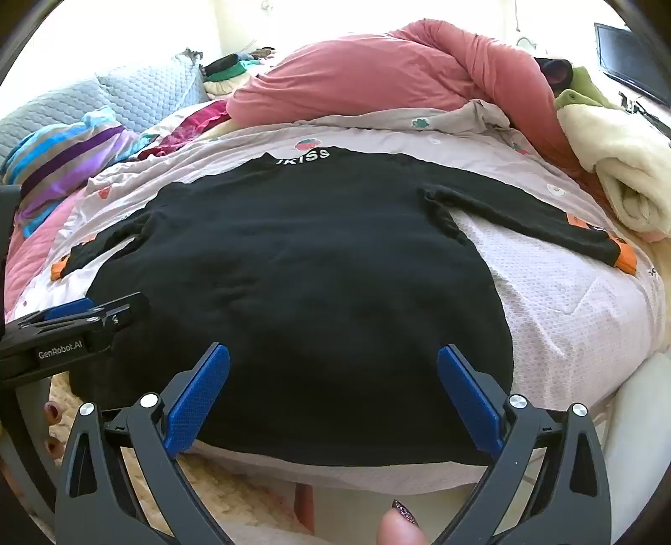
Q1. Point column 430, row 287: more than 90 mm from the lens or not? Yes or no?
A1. yes

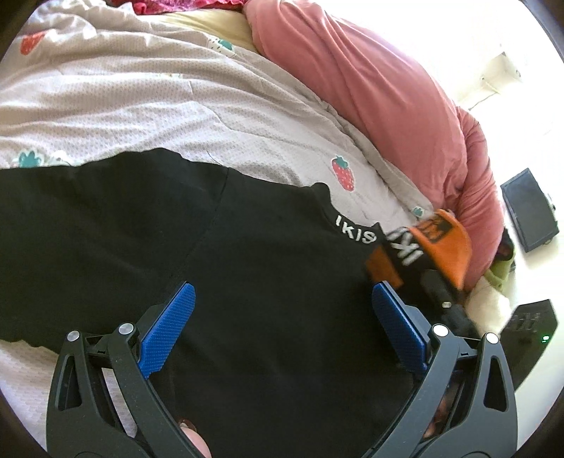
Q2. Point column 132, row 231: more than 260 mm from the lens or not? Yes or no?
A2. no

